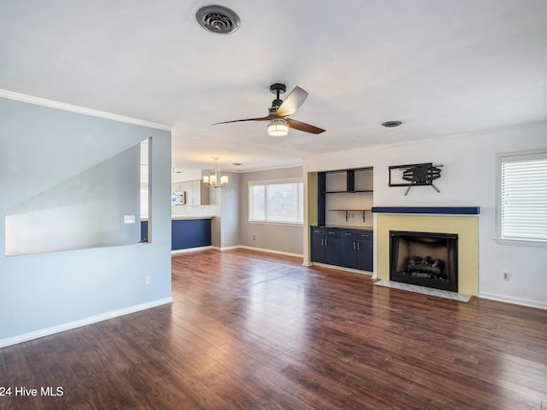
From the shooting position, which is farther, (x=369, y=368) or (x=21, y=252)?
(x=21, y=252)

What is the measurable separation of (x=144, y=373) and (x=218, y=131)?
3.13 meters

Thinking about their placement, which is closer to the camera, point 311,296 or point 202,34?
point 202,34

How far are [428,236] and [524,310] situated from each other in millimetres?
1571

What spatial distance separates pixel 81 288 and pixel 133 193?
158 cm

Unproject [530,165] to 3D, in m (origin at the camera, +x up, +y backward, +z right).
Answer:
(0.55, -4.00, 3.58)

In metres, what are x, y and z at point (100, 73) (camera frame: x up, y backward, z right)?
(1.10, -2.53, -1.44)

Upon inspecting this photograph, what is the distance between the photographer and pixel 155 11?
170 cm

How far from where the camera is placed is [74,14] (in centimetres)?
176

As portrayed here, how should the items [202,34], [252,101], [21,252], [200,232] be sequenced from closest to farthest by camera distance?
[202,34], [252,101], [21,252], [200,232]

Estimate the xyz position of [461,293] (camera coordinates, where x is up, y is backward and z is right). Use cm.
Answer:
(-138, -453, 295)

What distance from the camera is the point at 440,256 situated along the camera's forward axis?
5.02 metres

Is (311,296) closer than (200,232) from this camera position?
Yes

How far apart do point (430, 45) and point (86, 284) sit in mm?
4140

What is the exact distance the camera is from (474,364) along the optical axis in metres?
2.56

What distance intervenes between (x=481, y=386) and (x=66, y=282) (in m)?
4.14

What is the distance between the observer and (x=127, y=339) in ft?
10.4

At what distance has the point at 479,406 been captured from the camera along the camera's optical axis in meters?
2.03

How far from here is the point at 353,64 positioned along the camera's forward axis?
7.54ft

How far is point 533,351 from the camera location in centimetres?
276

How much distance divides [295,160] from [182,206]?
17.0ft

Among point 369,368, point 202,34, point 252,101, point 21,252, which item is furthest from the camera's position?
point 21,252

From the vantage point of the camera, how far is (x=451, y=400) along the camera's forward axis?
6.88 feet
